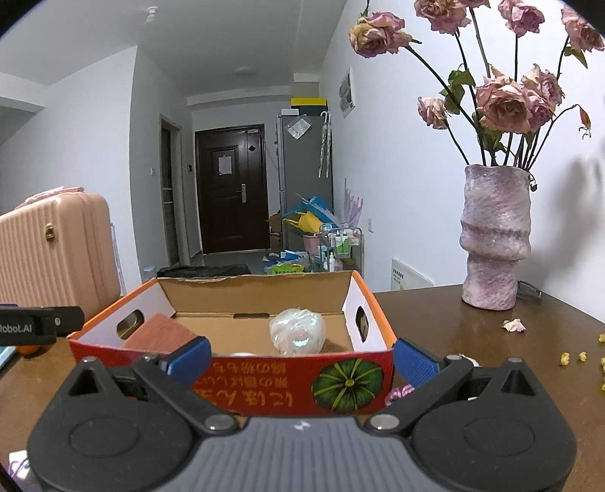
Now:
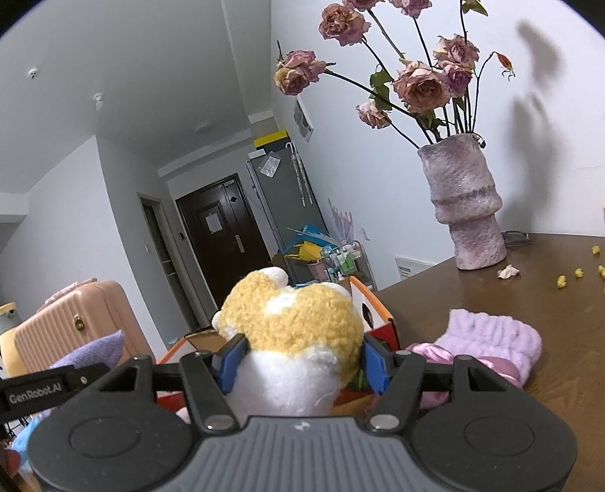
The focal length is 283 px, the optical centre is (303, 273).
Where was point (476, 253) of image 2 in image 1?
[488, 292]
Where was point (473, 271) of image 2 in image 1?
[477, 309]
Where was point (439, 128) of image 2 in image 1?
[499, 153]
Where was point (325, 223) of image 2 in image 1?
[334, 200]
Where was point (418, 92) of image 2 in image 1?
[500, 108]
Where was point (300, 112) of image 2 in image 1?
[348, 86]
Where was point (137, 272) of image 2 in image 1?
[135, 191]
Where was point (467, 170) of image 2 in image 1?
[511, 207]
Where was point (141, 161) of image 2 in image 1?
[174, 84]
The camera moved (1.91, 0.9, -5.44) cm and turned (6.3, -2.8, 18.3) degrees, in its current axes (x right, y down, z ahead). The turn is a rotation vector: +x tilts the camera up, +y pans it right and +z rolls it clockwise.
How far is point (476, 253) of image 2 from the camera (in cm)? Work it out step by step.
Same point in image 1: (488, 292)
Lens distortion: too large to triangulate
Estimated depth ~ 43.8 cm
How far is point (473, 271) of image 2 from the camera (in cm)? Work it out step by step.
Same point in image 1: (477, 309)
Lens distortion: too large to triangulate
Estimated depth ~ 45.0 cm
